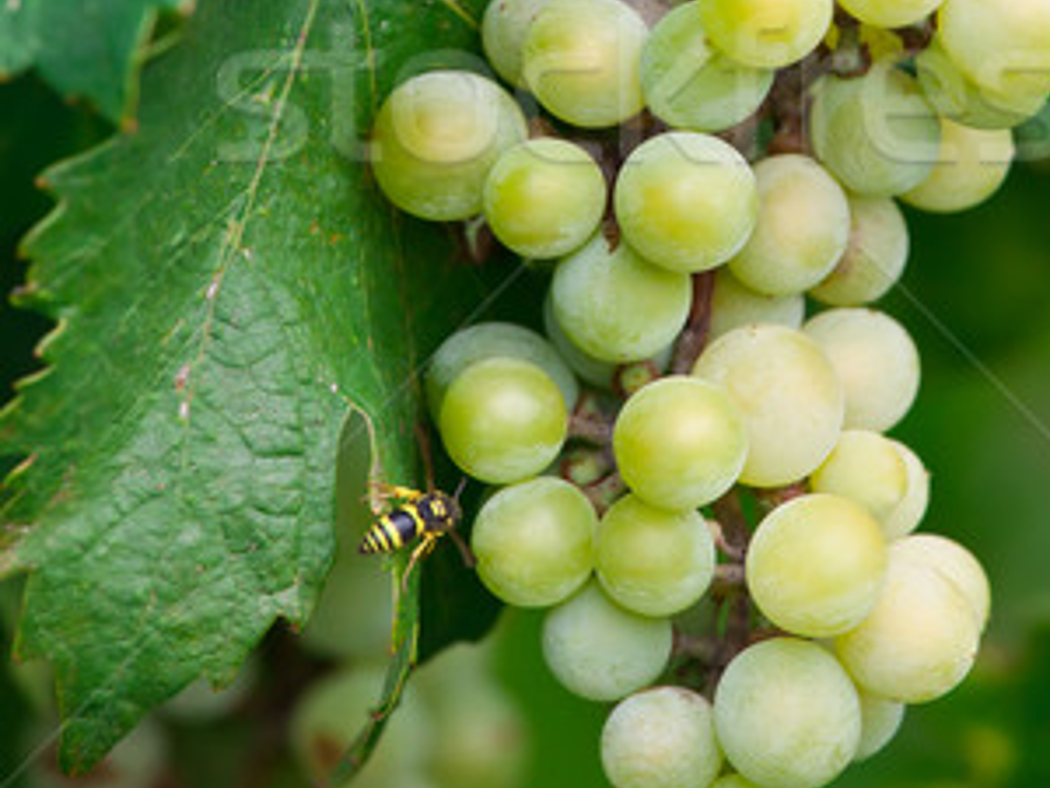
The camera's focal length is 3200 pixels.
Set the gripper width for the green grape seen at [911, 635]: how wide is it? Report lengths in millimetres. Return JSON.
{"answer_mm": 15}
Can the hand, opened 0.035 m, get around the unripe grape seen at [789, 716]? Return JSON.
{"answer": true}
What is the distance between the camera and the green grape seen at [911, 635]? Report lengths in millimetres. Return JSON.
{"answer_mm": 353}
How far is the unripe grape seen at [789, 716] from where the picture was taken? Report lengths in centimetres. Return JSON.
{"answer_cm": 34.6}
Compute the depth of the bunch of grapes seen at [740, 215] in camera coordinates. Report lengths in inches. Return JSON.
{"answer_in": 13.7}
